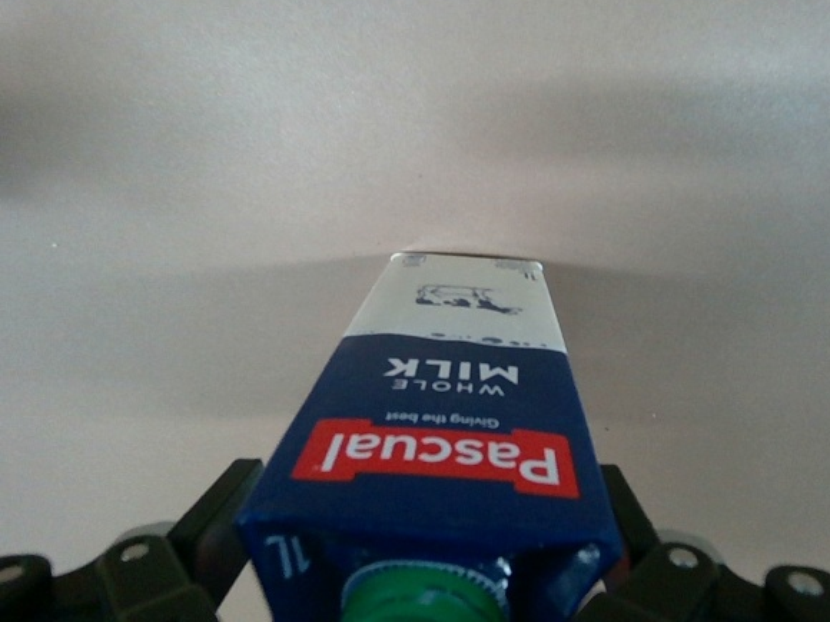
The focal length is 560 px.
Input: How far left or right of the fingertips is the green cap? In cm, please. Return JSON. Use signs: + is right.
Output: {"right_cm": -0.2}
